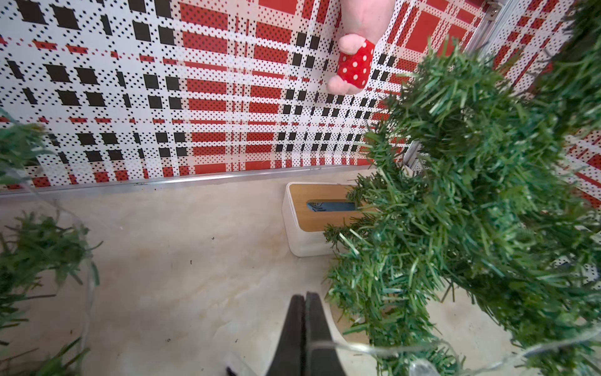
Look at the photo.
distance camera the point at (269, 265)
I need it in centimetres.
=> 34.4 cm
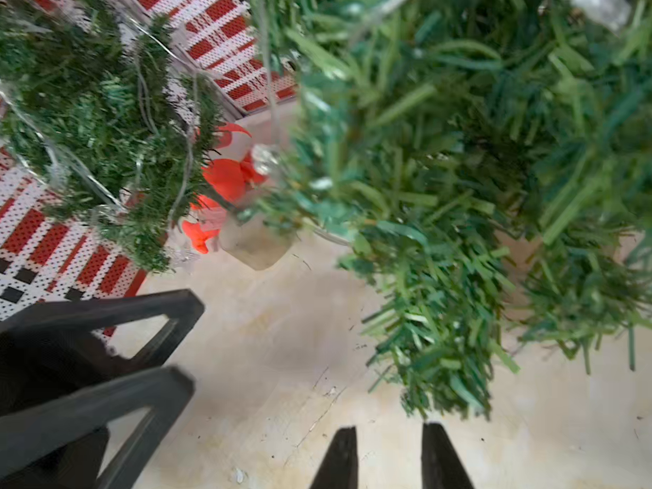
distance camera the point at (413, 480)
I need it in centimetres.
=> 25.3 cm
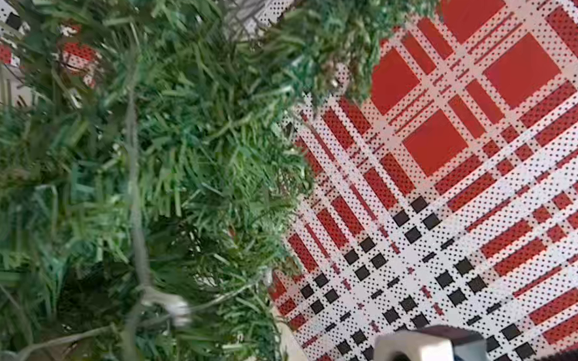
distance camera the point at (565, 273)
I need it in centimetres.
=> 60.0 cm
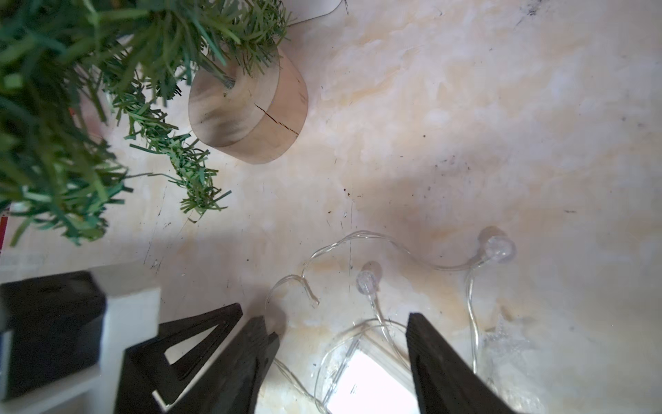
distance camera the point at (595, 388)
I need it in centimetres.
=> 13.1 cm
